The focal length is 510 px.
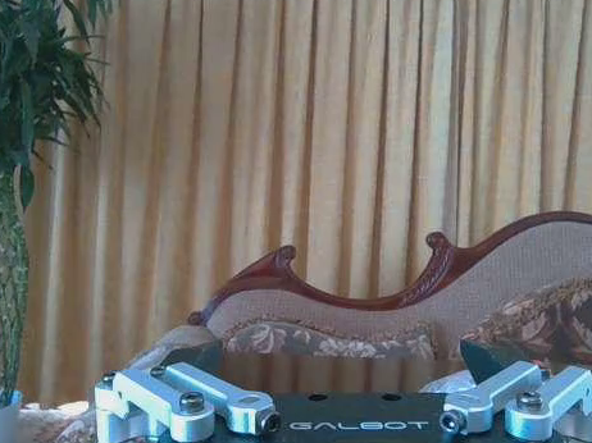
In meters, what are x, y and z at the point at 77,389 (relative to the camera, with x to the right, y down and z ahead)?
(-0.991, 0.768, 2.299)

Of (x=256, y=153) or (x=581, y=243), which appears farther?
(x=256, y=153)

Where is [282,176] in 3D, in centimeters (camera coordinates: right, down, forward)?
(-6.0, -21.0, 235.7)

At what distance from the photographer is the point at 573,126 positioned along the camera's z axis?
7.930 ft

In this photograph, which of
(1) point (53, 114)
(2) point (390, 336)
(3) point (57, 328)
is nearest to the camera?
(2) point (390, 336)

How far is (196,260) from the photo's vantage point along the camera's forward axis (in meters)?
2.354

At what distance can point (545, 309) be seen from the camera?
1.577 m

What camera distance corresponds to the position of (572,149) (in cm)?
241.8

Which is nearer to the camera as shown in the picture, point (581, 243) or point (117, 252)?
point (581, 243)

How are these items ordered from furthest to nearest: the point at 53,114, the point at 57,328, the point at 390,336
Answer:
the point at 57,328, the point at 53,114, the point at 390,336

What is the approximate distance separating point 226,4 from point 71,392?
6.270ft

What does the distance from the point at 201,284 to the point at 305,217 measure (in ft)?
1.893

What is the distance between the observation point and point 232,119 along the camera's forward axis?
7.713ft

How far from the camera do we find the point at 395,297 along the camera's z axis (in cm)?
185.1

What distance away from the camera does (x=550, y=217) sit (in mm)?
1859

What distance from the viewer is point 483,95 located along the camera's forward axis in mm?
2394

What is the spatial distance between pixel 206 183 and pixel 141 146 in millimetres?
339

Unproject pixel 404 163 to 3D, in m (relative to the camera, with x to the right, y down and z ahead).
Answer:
(0.506, -0.270, 2.330)

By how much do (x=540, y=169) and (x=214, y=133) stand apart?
1.565 meters

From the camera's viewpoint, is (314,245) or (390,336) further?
(314,245)

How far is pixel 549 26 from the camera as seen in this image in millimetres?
2418

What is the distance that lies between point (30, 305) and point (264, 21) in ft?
5.405

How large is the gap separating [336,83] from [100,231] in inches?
50.14
